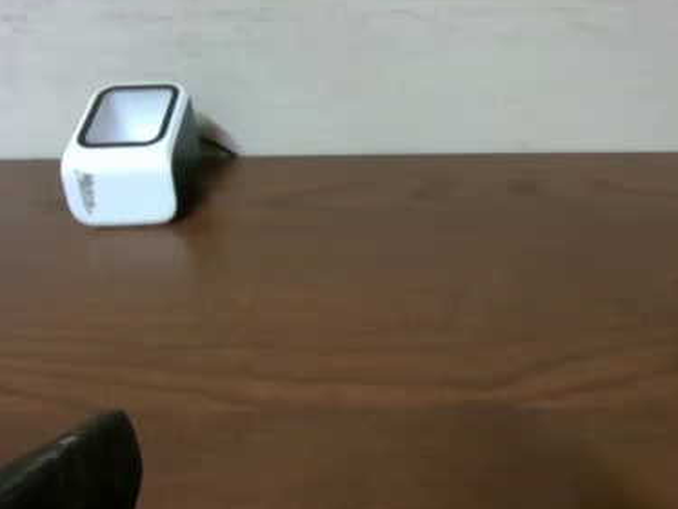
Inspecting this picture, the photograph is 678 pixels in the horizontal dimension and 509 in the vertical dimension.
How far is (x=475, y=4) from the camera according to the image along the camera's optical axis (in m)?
0.534

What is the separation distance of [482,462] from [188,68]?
18.89 inches

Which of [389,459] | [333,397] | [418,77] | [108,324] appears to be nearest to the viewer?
[389,459]

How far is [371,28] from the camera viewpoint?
1.832ft

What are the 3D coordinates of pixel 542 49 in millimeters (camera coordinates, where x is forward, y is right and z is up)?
(544, 197, 198)

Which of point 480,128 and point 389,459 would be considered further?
point 480,128

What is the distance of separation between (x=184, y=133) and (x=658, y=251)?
0.413 meters

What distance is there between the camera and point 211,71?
1.974 feet

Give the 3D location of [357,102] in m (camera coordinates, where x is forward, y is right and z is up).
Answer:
(0.598, 0.020, 0.153)

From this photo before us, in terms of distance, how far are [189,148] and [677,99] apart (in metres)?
0.480

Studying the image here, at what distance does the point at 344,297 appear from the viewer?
41.6 centimetres

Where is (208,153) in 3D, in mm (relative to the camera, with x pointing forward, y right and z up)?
(649, -135, 107)

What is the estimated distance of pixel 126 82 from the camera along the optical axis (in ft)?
2.032

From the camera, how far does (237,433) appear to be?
32.3 cm

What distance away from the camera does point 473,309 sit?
0.388 metres

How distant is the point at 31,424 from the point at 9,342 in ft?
0.287

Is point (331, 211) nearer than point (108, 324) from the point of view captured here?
No

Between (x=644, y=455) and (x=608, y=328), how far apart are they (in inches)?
3.93

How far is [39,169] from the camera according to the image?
2.156ft

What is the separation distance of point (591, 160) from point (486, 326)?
291mm

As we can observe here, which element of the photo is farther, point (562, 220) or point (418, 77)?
point (418, 77)

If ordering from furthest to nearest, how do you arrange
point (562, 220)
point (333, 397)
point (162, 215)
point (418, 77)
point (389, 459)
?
point (418, 77) > point (162, 215) > point (562, 220) > point (333, 397) > point (389, 459)

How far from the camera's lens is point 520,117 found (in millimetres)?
581
